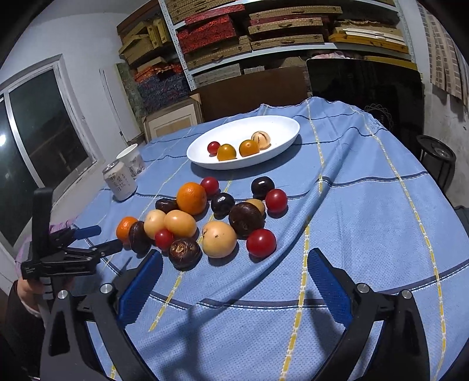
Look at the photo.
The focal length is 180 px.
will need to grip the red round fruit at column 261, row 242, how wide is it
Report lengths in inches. 1.2 in
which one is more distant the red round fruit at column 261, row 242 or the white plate the white plate
